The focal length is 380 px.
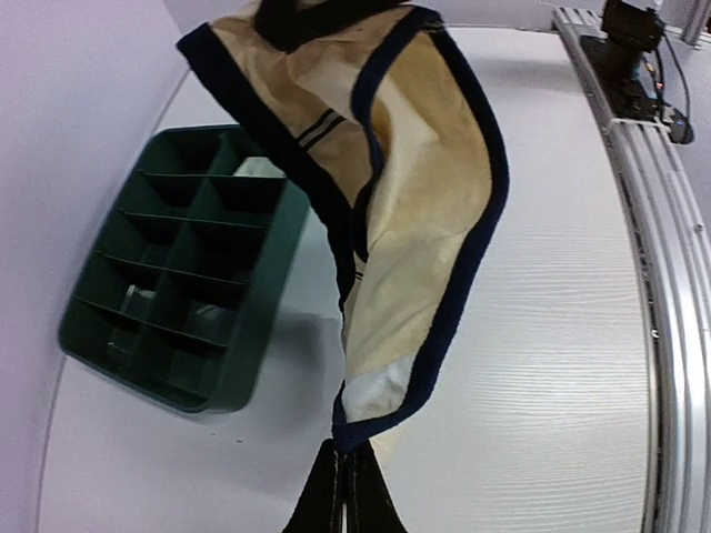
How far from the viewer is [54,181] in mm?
430

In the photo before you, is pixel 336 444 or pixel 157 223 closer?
pixel 336 444

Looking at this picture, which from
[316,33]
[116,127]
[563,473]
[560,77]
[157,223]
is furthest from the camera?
[116,127]

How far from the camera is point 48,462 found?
34.8 cm

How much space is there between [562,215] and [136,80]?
28.12 inches

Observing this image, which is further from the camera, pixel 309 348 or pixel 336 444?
pixel 309 348

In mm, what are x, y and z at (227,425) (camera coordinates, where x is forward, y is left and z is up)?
(341, 118, -166)

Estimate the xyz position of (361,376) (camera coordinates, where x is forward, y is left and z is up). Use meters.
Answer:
(0.099, -0.004, -0.032)

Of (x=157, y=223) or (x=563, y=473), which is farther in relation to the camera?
(x=157, y=223)

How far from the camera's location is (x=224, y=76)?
123 mm

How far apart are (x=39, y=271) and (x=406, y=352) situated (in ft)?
1.784

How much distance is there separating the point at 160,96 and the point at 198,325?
0.518m

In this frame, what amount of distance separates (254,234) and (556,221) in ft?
1.055

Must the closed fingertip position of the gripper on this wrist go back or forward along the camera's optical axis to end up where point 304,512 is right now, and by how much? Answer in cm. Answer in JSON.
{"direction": "back", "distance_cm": 3.2}

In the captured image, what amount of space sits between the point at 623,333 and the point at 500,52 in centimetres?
45.9

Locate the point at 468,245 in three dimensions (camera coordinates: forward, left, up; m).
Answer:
(0.104, -0.035, 0.004)

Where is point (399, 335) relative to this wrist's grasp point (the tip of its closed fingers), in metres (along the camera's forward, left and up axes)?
(0.007, -0.015, 0.032)

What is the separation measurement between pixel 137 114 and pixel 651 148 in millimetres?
827

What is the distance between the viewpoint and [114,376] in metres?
0.307

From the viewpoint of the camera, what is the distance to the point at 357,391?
98mm

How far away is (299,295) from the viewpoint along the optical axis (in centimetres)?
39.1

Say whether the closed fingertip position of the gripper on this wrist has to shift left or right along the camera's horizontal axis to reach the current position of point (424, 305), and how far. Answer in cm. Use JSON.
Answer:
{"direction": "right", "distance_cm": 2.2}

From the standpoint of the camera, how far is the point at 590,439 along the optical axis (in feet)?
0.884

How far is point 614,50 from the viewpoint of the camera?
0.385 metres

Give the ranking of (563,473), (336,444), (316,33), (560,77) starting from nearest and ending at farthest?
1. (336,444)
2. (316,33)
3. (563,473)
4. (560,77)

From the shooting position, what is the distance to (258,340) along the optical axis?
0.349 meters

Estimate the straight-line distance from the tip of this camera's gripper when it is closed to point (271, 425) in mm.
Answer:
274
